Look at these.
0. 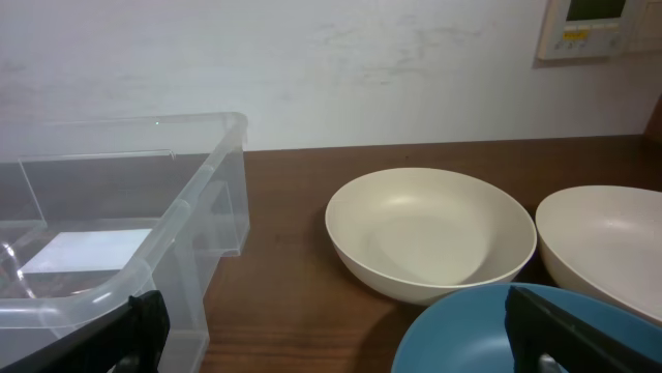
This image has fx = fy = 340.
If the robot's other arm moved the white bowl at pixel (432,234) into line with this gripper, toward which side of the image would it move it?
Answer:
Left
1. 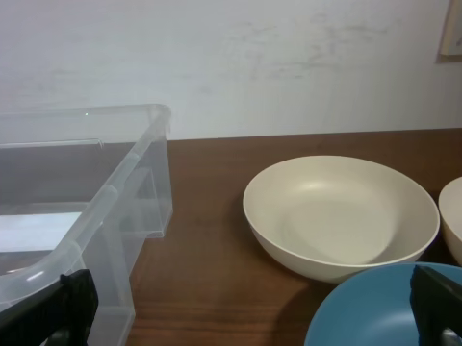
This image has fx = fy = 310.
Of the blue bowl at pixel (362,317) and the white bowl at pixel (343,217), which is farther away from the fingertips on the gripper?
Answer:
The white bowl
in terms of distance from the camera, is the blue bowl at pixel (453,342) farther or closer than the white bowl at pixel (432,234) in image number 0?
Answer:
Closer
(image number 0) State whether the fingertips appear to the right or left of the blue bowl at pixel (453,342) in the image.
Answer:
Left
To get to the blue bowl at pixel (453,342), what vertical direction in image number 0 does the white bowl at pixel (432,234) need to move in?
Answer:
Down
